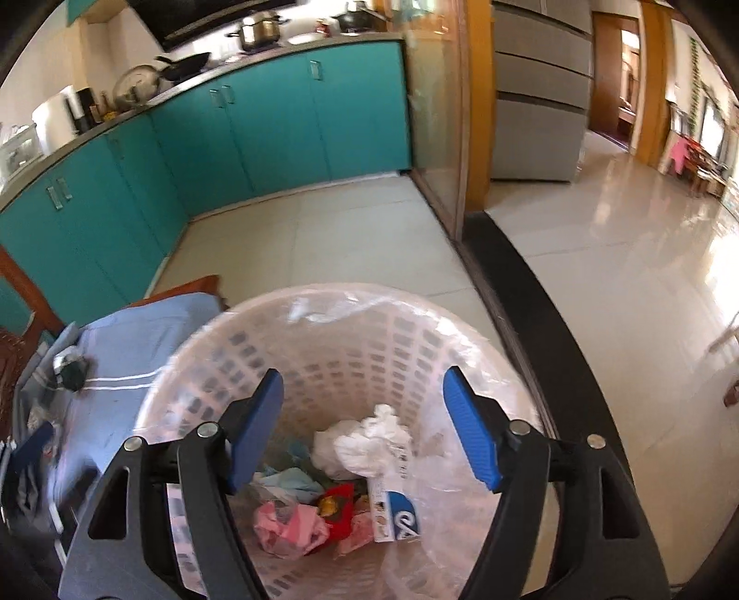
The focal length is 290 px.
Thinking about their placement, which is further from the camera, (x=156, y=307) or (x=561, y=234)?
(x=561, y=234)

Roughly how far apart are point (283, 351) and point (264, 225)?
1.177m

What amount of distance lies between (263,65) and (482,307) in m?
1.375

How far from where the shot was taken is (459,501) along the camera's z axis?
0.571ft

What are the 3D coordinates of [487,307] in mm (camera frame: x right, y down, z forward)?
(373, 24, 812)

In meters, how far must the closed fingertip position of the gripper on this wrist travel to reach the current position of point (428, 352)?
0.108

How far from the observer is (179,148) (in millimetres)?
1095

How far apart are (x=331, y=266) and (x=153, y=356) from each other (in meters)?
0.803

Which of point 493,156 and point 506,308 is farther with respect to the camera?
point 493,156

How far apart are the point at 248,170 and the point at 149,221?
1.899 feet

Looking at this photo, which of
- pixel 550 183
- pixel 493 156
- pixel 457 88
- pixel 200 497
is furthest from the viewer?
pixel 550 183

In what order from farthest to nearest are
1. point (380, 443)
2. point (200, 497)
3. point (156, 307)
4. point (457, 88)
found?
point (457, 88) > point (156, 307) > point (380, 443) > point (200, 497)

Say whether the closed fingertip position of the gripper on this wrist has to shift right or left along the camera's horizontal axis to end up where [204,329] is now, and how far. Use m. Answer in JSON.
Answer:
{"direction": "left", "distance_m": 0.138}

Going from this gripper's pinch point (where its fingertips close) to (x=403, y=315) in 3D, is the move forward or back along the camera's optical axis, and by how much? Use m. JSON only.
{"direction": "forward", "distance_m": 0.094}

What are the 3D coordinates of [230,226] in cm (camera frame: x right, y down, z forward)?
(-70.1, -37.9, 132.7)

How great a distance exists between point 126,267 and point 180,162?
672 millimetres

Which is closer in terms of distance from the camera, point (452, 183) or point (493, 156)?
point (452, 183)

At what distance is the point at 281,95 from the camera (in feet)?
3.407

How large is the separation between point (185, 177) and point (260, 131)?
49.8cm

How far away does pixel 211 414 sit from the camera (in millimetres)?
210

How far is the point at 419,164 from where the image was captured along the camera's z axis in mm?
1290

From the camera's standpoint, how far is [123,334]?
286mm

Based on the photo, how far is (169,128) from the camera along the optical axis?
997 millimetres

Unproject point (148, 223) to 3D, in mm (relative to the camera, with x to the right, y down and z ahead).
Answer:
(-1014, -357, 1011)

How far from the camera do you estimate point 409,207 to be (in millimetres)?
1244

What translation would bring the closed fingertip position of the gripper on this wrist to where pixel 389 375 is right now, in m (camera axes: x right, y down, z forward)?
(0.023, 0.038, 0.141)

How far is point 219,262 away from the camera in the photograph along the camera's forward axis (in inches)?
44.44
